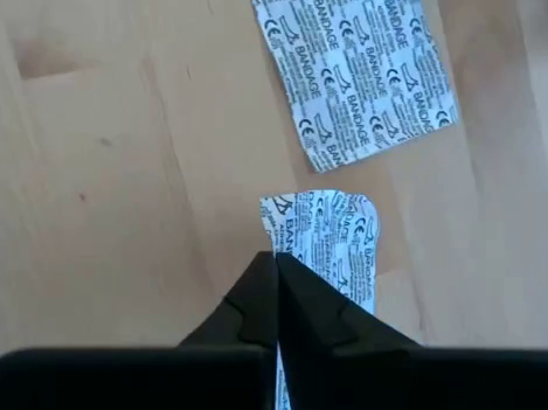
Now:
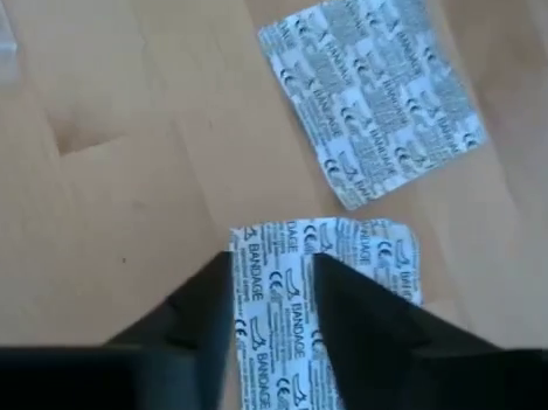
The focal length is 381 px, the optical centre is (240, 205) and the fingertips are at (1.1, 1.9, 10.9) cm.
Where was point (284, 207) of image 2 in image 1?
[256, 166]
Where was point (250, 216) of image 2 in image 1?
[220, 169]
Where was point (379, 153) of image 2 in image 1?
[354, 120]
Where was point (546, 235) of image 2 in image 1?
[501, 220]
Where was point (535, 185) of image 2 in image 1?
[497, 169]
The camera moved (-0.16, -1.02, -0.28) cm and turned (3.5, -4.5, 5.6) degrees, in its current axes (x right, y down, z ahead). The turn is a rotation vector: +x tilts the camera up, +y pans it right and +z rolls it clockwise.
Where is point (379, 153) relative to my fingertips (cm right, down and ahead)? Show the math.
Same point in image 1: (354, 120)
Lens distortion: small
Without the rotation = (354, 120) rotated by (-3.5, 4.5, -5.6) degrees = (378, 130)
Disparity in y = 130 − 153 = -23 px
Pixels from centre = 130 − 205 = -75 px
Depth = (focal length × move down − pixels from centre × move ahead) / disparity = (381 × (-1.02) − (-75) × (-0.28)) / (-23) = (-388.62 − 21) / (-23) = -409.62 / (-23) = 17.8 cm
Right of the camera = (x − centre x) × depth / focal length = (379 − 240) × 17.8 / 381 = 6.5 cm
Down from the camera = (y − centre y) × depth / focal length = (153 − 205) × 17.8 / 381 = -2.4 cm
From the fingertips = (right, down, depth) − fingertips = (6.5, -2.4, 17.8) − (1.1, 1.9, 10.9) = (5.4, -4.3, 6.9) cm
Would closing now pinch that exact spot? no
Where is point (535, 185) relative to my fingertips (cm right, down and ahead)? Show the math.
Same point in image 1: (497, 169)
Lens distortion: small
Without the rotation = (497, 169) rotated by (-3.5, 4.5, -5.6) degrees = (537, 163)
Disparity in y = 163 − 185 = -22 px
Pixels from centre = 163 − 205 = -42 px
Depth = (focal length × move down − pixels from centre × move ahead) / disparity = (381 × (-1.02) − (-42) × (-0.28)) / (-22) = (-388.62 − 11.76) / (-22) = -400.38 / (-22) = 18.2 cm
Right of the camera ≈ 14.3 cm
Down from the camera ≈ -1.0 cm
From the fingertips = (right, down, depth) − fingertips = (14.3, -1.0, 18.2) − (1.1, 1.9, 10.9) = (13.2, -2.9, 7.3) cm
Would closing now pinch that exact spot? no
